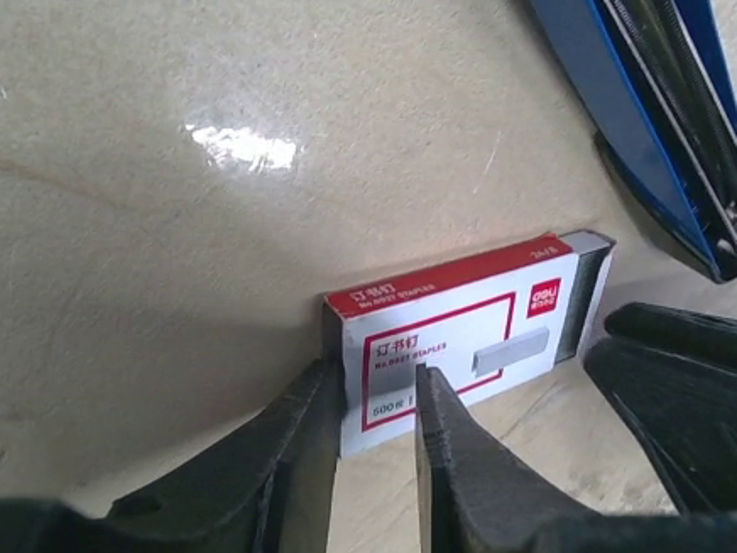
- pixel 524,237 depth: 0.168 metres
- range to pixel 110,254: 0.114 metres
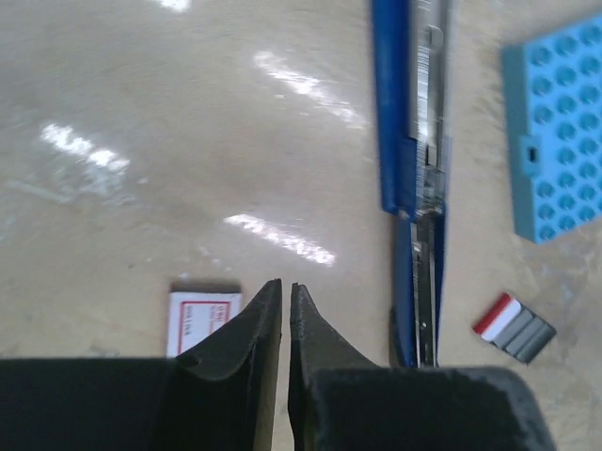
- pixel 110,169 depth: 0.177 metres
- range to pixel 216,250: 0.206 metres
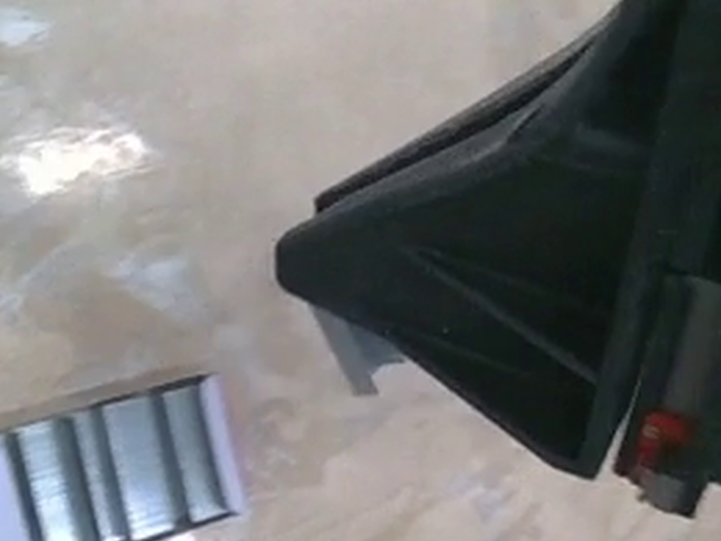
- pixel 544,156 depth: 0.165 metres
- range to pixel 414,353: 0.219 metres
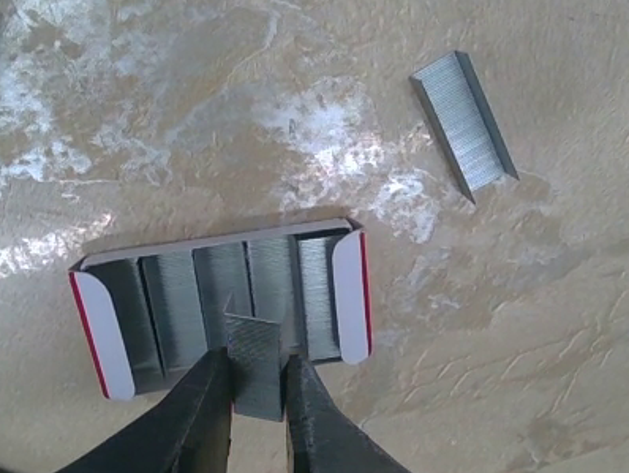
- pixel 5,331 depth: 0.159 metres
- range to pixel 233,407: 0.138 metres
